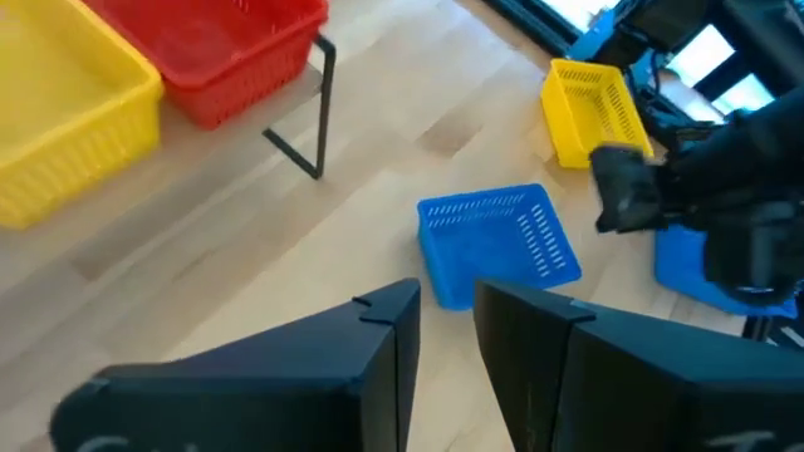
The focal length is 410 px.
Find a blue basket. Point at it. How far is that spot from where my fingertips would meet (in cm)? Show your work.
Where the fingertips would meet: pixel (442, 301), depth ~ 11.0 cm
Blue basket: pixel (493, 236), depth ~ 48.3 cm
Forward = object depth - fingertip depth = 48.3 - 11.0 = 37.3 cm
Right of the fingertips ~ 9.4 cm
Down from the fingertips ~ -1.1 cm
Straight-line distance = sqrt(forward**2 + right**2 + down**2) = sqrt(37.3**2 + 9.4**2 + (-1.1)**2) = 38.5 cm
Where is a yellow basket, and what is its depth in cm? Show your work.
Pixel: (587, 102)
Opposite edges: (547, 124), (632, 99)
Apparent size = sqrt((632 - 547)**2 + (124 - 99)**2) = 89 px
Physical size ~ 12.9 cm
Distance = focal length * physical size / apparent size = 410 * 12.9 / 89 = 59.4 cm
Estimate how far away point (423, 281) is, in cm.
43.9
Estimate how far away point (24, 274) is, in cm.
21.6
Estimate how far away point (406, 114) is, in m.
0.526
